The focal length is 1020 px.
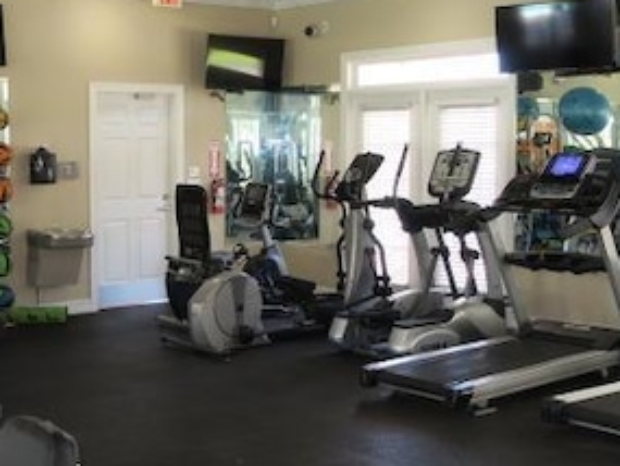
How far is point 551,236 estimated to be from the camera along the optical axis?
8183 millimetres

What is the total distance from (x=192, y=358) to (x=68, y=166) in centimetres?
260

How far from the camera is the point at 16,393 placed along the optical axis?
6.12 metres

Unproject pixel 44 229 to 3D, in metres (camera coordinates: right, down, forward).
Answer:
(-2.34, -0.03, 8.80)

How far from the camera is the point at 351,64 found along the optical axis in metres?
9.73

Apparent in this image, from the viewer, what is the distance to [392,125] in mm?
9496

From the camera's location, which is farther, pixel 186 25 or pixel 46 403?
pixel 186 25

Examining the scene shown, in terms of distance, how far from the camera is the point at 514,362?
254 inches

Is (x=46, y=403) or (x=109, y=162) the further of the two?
(x=109, y=162)

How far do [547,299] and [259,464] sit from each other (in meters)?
4.15

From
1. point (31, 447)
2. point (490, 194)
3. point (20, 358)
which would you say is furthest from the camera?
point (490, 194)

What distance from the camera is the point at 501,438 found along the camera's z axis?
5.47 meters

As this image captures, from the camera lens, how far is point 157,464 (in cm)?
485

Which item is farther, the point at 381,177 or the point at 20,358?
the point at 381,177

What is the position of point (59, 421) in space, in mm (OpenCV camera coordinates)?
(-1387, 1051, 5551)

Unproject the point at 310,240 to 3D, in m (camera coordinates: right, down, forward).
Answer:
(-0.01, 0.07, 10.15)

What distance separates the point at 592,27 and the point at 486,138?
135 cm

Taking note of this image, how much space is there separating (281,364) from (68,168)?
10.1 feet

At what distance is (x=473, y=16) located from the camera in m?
8.71

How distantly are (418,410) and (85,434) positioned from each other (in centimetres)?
192

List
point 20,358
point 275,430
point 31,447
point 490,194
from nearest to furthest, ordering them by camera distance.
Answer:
1. point 31,447
2. point 275,430
3. point 20,358
4. point 490,194

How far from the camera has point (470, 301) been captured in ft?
24.8

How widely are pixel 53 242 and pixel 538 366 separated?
4.24 metres
